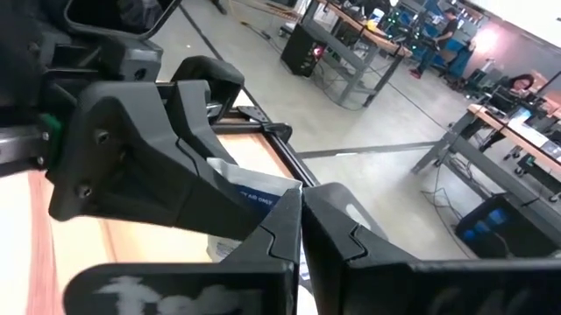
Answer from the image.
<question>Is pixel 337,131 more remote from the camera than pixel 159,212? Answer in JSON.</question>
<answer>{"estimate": true}</answer>
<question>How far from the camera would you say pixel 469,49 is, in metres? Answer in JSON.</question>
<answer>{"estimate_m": 4.83}</answer>
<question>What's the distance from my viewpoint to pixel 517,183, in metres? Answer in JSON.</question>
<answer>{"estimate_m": 2.25}</answer>
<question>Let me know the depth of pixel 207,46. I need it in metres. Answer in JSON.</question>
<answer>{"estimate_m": 3.05}</answer>
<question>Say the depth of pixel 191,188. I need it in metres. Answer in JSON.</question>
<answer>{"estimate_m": 0.11}</answer>
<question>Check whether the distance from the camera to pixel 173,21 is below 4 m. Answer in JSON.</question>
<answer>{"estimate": true}</answer>
